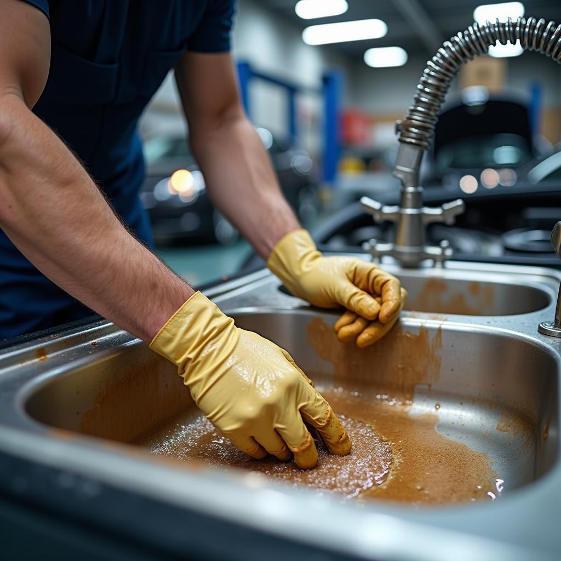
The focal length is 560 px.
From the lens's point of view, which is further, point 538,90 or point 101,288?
point 538,90

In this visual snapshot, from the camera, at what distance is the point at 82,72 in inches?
37.1

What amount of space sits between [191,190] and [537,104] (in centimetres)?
773

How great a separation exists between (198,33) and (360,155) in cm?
1150

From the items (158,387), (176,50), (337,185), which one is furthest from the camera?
(337,185)

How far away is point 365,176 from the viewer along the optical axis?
9344mm

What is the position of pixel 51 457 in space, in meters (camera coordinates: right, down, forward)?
(-0.17, 0.13, 0.40)

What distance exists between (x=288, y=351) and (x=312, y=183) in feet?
20.6

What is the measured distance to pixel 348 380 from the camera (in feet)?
3.33

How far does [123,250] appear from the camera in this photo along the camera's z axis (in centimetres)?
69

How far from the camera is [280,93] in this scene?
36.2ft

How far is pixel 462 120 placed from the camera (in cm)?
353

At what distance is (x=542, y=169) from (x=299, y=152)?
4.52 meters

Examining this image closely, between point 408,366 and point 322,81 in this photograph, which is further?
point 322,81

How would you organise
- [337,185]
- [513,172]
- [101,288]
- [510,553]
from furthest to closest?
[337,185], [513,172], [101,288], [510,553]

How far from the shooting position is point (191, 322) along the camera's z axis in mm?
729

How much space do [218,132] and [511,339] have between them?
2.62ft

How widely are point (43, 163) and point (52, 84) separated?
15.3 inches

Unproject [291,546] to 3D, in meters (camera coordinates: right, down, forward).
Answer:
(0.01, 0.15, 0.32)

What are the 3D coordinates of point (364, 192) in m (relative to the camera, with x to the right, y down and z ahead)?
(1.38, -1.46, 9.16)

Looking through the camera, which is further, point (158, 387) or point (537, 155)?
point (537, 155)

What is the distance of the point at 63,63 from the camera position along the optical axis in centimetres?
92

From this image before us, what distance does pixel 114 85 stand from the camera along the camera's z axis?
3.33 feet
